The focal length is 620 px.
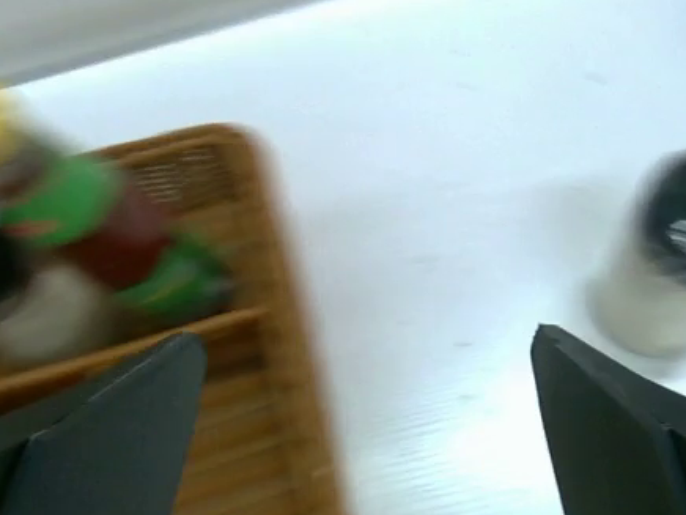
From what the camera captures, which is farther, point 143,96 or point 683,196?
point 143,96

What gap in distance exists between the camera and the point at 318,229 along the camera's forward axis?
1.286ft

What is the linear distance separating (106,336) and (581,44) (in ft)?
1.185

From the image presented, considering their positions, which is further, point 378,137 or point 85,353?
point 378,137

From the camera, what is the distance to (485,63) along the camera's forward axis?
16.81 inches

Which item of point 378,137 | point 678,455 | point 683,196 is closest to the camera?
point 678,455

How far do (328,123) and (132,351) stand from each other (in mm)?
203

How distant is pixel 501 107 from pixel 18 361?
325mm

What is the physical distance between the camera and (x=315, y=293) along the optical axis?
373 millimetres

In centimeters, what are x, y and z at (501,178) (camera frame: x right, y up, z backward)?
(10.0, 5.0, -38.4)

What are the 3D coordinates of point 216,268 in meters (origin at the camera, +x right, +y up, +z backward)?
(-0.071, -0.006, -0.355)

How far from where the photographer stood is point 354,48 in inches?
17.93

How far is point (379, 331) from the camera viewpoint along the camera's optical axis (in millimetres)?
355

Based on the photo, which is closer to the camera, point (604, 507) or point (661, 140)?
point (604, 507)

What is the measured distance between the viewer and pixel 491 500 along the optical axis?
30.4cm

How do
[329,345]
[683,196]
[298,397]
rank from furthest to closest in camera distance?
[329,345] > [298,397] > [683,196]

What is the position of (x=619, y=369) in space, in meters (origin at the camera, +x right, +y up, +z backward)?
(0.050, -0.020, -0.108)

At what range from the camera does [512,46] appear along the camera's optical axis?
0.430m

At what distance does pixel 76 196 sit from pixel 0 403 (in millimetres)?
143

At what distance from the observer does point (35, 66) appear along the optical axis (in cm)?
51.0

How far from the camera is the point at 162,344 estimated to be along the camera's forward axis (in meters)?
0.133

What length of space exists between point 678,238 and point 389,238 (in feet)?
0.592

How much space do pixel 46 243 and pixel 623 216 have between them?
304 mm
